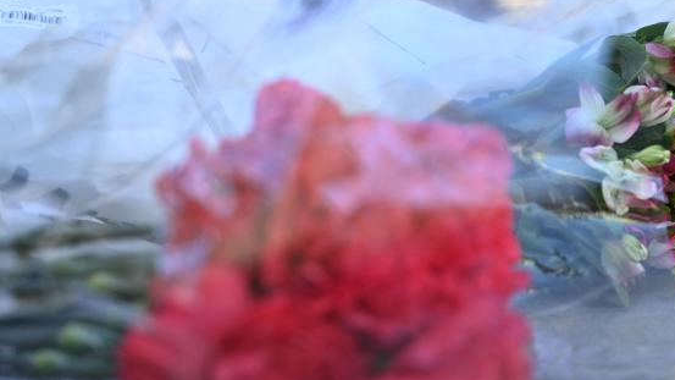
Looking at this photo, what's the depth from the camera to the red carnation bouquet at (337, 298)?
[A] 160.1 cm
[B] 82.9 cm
[B] 82.9 cm
